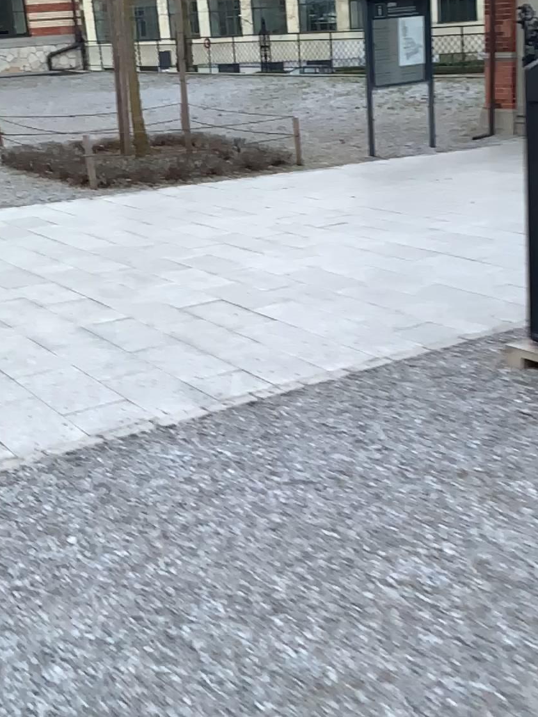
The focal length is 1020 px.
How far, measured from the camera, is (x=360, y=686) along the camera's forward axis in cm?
246

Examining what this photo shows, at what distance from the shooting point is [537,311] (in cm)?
446

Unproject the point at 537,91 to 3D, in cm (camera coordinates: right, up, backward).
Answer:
(110, 109, -406)

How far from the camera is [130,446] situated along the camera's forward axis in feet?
13.0

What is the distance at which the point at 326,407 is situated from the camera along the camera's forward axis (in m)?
4.22

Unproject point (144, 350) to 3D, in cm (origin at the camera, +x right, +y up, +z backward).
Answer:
(-61, 4, -500)

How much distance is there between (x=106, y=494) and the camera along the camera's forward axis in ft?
11.7

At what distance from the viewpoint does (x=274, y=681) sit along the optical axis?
8.21 ft

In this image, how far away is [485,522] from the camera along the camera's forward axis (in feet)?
10.4

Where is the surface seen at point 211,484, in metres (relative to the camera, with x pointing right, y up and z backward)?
(-0.20, -0.44, -3.57)

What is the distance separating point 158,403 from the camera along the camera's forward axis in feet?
14.3

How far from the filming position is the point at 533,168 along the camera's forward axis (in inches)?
167
